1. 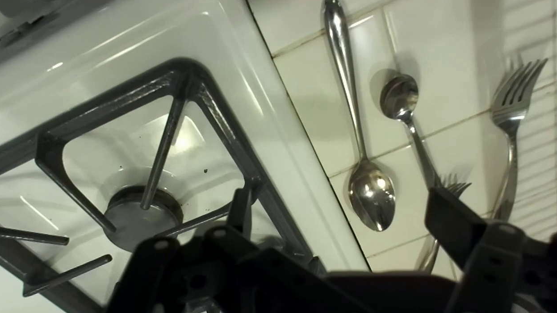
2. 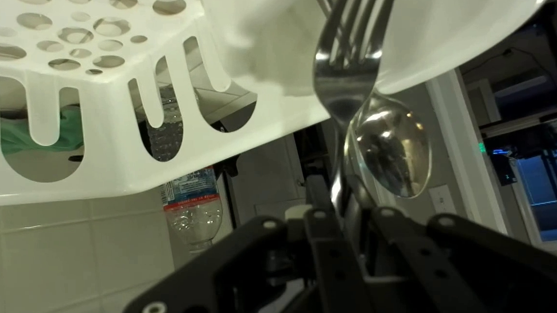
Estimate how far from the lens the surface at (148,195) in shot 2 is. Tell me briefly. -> 61.3 cm from the camera.
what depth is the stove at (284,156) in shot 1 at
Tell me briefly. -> Maybe 27.4 cm.
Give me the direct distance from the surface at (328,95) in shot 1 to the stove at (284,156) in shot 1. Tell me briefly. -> Around 6.3 cm.
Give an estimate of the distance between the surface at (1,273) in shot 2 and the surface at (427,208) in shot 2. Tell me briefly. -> It comes to 117.4 cm.
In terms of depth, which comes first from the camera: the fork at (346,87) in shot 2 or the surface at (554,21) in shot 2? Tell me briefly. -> The fork at (346,87) in shot 2, I think.
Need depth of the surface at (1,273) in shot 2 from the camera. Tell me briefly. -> Somewhere near 44.0 cm.
